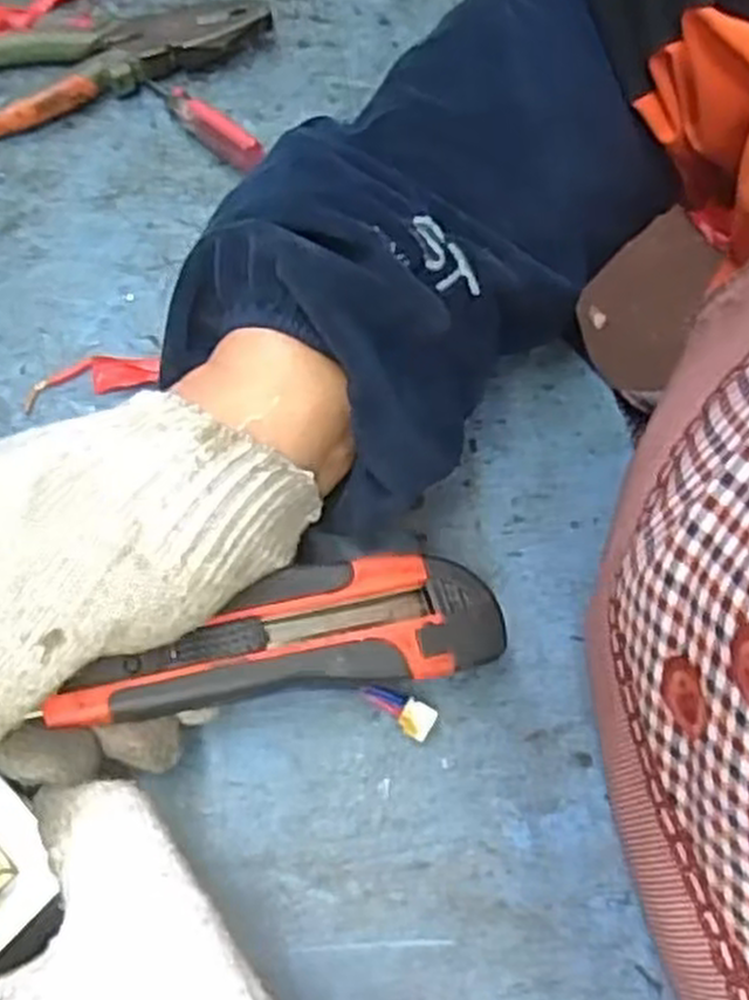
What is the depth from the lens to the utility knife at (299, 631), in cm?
27.9
